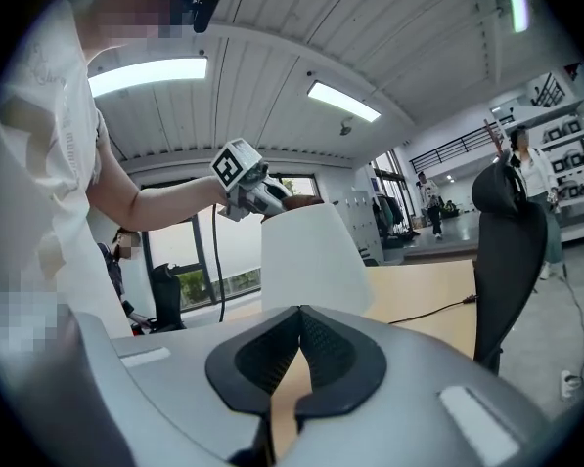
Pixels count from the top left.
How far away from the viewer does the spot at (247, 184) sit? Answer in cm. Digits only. 26.0
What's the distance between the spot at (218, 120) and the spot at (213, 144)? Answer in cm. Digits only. 49.1
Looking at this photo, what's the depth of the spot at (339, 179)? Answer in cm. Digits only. 331.7
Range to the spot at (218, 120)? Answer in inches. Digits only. 62.1
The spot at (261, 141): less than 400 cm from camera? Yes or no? Yes
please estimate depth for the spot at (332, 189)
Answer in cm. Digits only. 315.4
